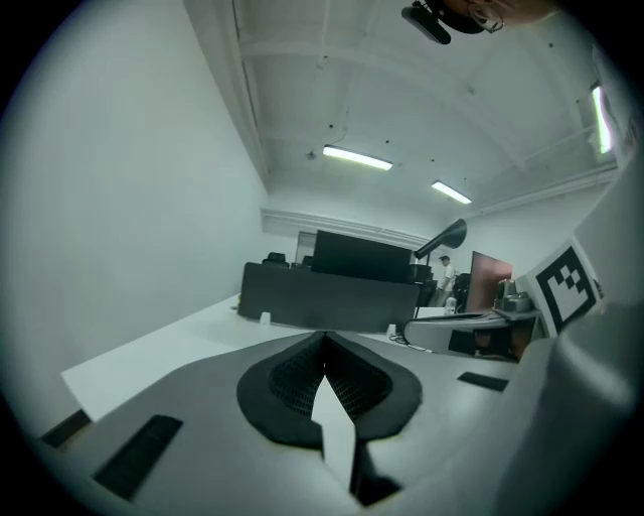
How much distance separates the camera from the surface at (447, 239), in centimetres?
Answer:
58.9
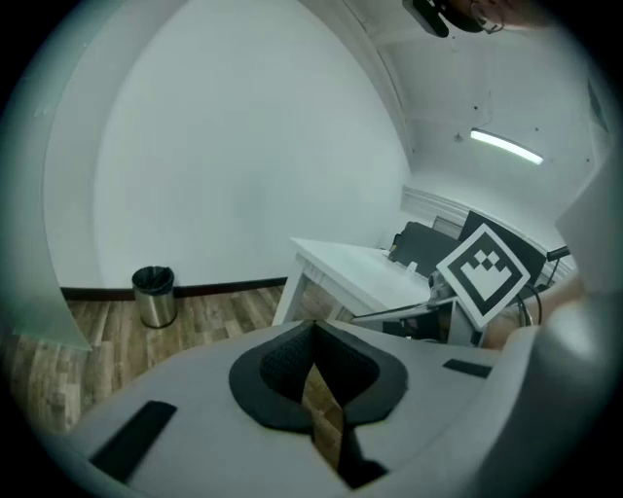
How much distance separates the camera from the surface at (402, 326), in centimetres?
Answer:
13.0
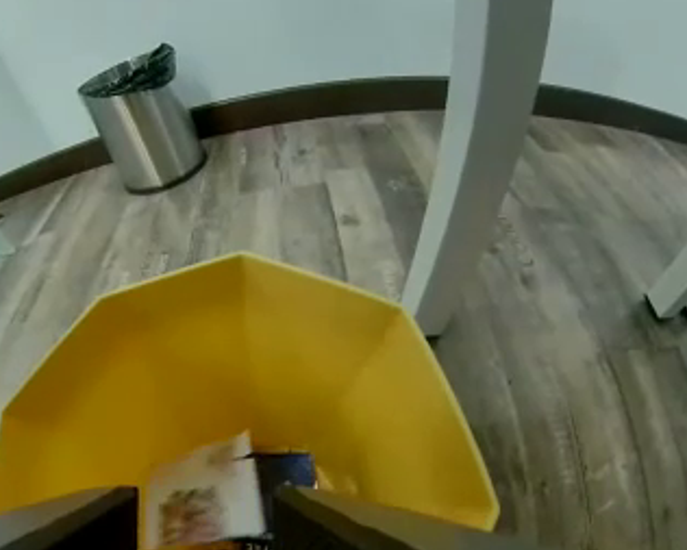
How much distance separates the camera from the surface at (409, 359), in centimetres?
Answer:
15.3
